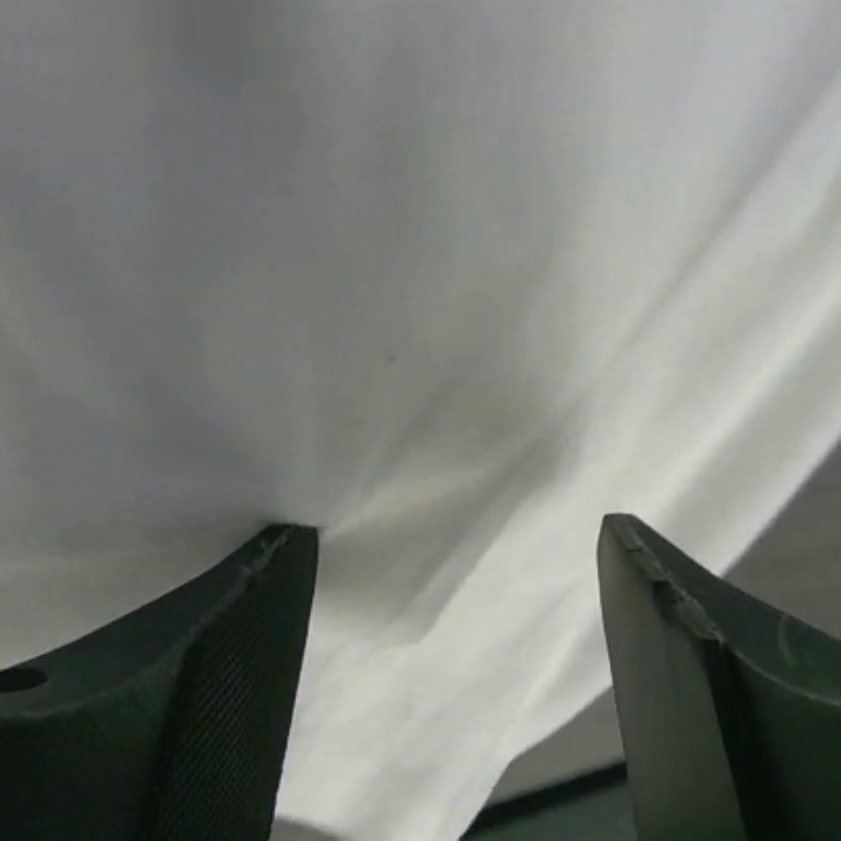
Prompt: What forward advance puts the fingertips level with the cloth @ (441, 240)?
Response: 1.8 cm

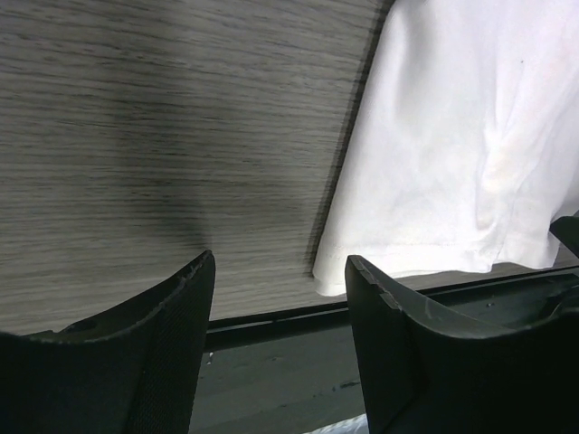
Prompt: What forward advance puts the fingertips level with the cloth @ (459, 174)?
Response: 5.6 cm

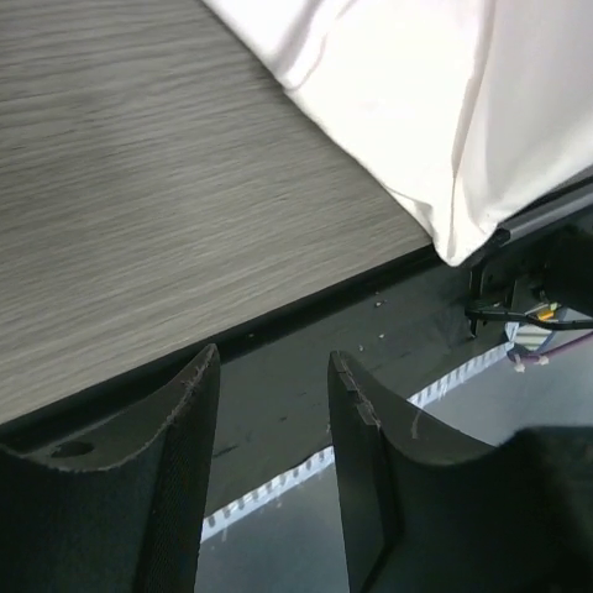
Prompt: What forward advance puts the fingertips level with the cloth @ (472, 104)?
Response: 19.9 cm

